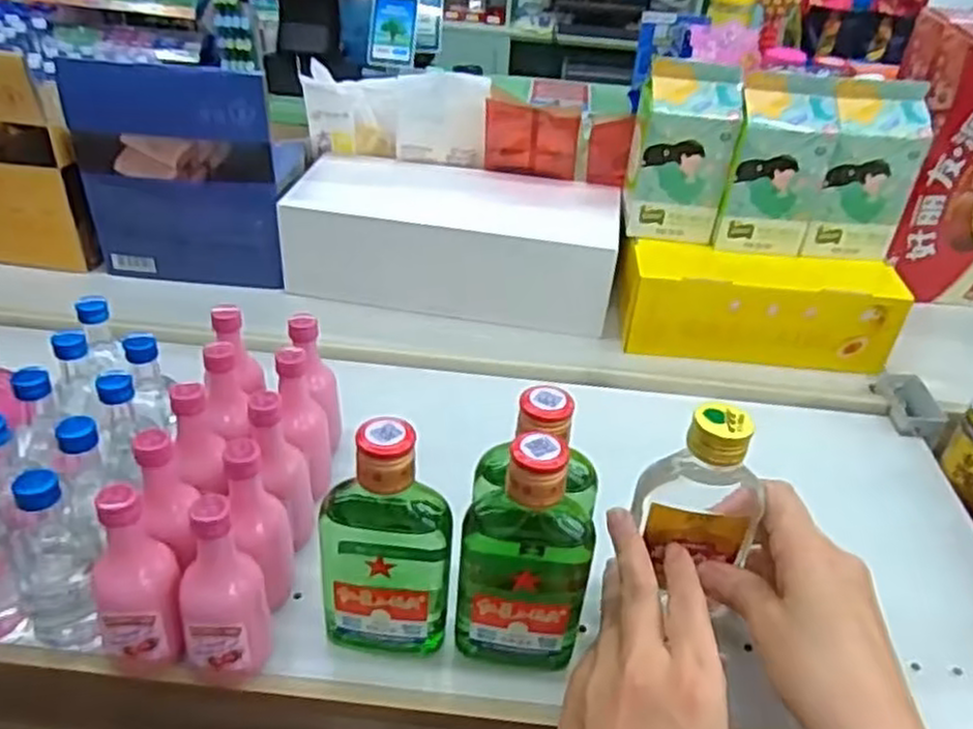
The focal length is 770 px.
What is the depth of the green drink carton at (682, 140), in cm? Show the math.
Opposite edges: (698, 62), (667, 240)
True span ≈ 15.0 cm
Apparent span = √((698 − 667)² + (240 − 62)²) = 181 px
Distance from the camera = focal length × true span ÷ apparent span = 770 × 15.0 ÷ 181 = 63.8 cm
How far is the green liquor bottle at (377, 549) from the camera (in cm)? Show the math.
Opposite edges: (385, 417), (385, 651)
True span ≈ 11.4 cm
Apparent span = 651 − 417 = 234 px
Distance from the camera = focal length × true span ÷ apparent span = 770 × 11.4 ÷ 234 = 37.5 cm
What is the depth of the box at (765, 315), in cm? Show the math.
Opposite edges: (619, 294), (905, 321)
True span ≈ 24.1 cm
Apparent span = √((905 − 619)² + (321 − 294)²) = 287 px
Distance from the camera = focal length × true span ÷ apparent span = 770 × 24.1 ÷ 287 = 64.7 cm
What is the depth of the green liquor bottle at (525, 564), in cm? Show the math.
Opposite edges: (542, 432), (512, 665)
True span ≈ 11.2 cm
Apparent span = √((542 − 512)² + (665 − 432)²) = 235 px
Distance from the camera = focal length × true span ÷ apparent span = 770 × 11.2 ÷ 235 = 36.7 cm
